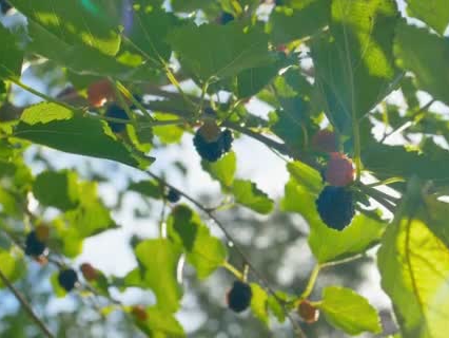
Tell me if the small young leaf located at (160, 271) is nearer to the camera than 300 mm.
no

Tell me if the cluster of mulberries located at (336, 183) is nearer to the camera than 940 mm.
yes

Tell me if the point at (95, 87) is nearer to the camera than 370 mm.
no

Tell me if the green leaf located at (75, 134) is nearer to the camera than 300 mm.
no

